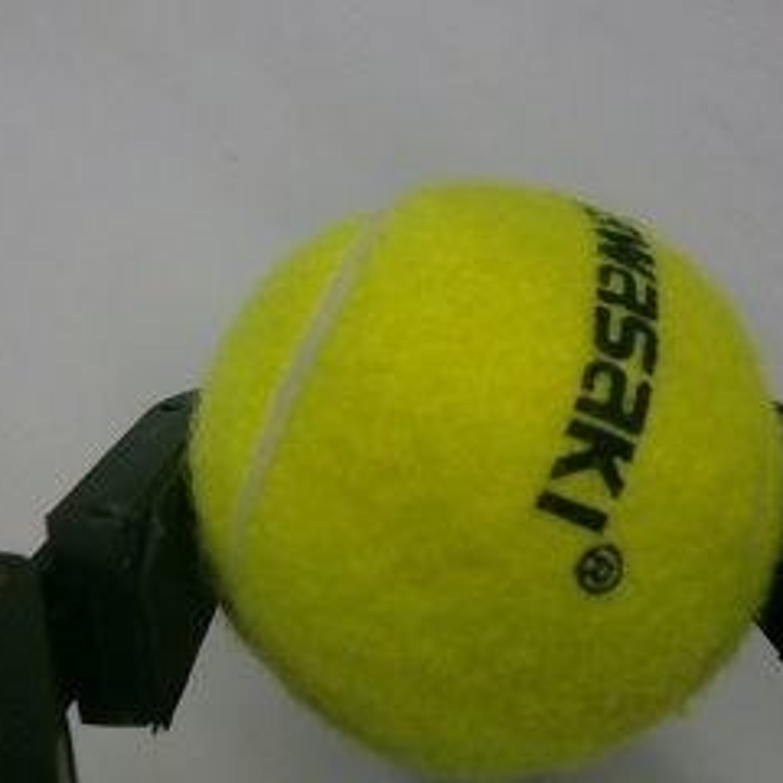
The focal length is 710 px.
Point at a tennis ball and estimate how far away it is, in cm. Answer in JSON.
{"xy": [491, 448], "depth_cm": 5.9}
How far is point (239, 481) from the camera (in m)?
0.067
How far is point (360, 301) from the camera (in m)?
0.064
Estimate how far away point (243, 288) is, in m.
0.167
